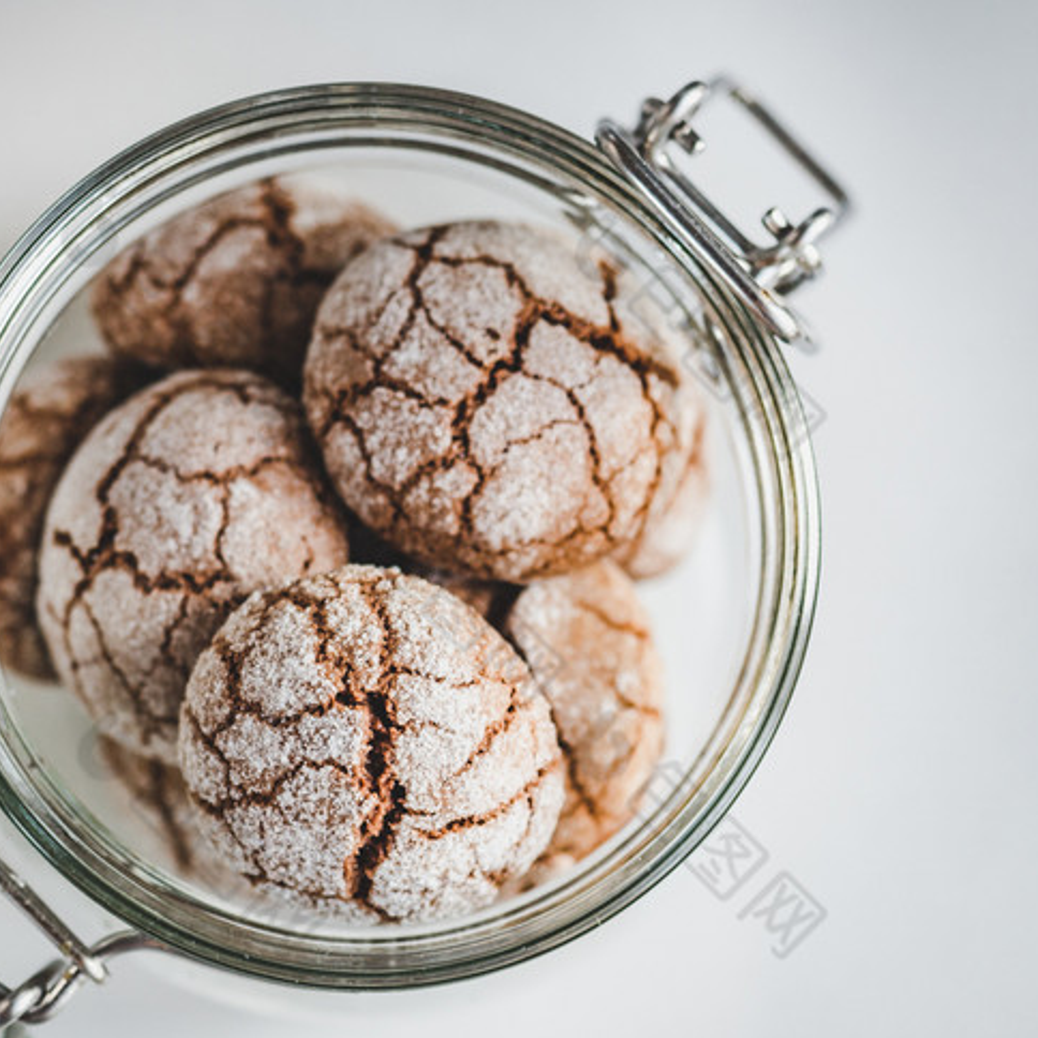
Looking at the glass jar rim @ (1, 367), how wide is it (m)? -> 0.110 metres
Jaw opening for the crinkle cookie @ (490, 402) (m)? -> 0.045 metres
